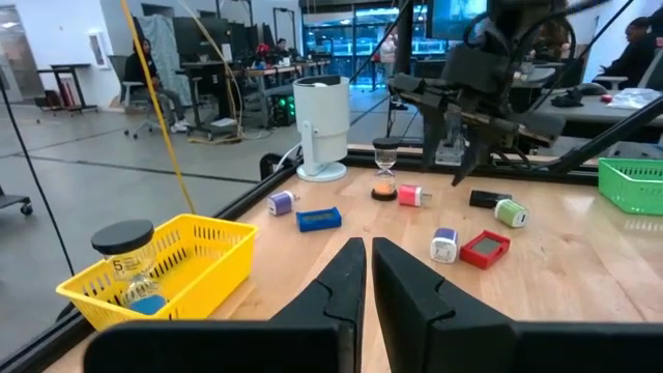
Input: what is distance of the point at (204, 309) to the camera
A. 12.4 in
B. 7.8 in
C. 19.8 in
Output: A
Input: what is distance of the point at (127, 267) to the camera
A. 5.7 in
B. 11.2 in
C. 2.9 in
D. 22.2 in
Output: B
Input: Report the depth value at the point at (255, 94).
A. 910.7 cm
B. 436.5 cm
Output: B
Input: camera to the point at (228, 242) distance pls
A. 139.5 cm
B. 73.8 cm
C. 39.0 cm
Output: C
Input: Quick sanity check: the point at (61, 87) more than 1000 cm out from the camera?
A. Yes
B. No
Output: B
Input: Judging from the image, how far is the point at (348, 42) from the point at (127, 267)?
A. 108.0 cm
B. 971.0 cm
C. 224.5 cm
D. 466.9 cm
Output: D
